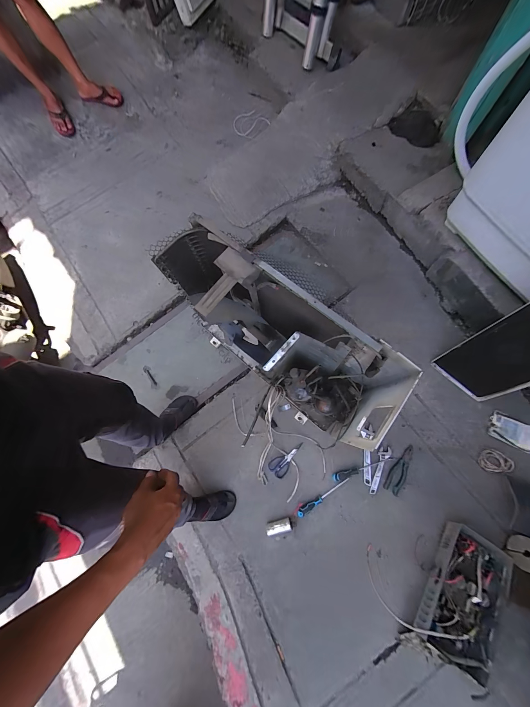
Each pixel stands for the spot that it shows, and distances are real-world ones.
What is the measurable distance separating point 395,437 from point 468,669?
2.136 feet

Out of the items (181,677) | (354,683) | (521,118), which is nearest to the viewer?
(521,118)

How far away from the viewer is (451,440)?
3.578 ft

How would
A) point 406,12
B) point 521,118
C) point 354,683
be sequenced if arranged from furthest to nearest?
point 406,12
point 354,683
point 521,118

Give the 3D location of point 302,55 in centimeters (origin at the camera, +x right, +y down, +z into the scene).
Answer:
(20.6, -162.5, 142.7)

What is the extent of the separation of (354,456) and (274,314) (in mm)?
673

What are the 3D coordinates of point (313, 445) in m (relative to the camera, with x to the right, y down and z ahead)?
(0.205, 0.390, 1.110)

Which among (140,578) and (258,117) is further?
(258,117)

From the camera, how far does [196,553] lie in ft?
3.565

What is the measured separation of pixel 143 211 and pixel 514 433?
2101 mm

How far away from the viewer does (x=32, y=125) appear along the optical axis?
64.86 inches

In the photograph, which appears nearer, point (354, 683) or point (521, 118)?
point (521, 118)

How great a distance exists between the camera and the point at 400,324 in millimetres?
1236

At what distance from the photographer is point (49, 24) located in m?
1.375

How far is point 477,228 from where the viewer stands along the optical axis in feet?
3.281

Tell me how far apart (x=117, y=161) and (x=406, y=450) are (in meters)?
2.271

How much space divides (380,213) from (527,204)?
559 mm

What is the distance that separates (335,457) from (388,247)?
3.358 ft

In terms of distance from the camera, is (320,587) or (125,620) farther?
(125,620)

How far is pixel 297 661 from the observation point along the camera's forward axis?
0.887 meters

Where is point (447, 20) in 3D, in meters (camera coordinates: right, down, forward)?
(0.892, -1.624, 1.280)

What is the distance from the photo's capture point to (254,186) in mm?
1400

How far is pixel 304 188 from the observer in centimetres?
136.0
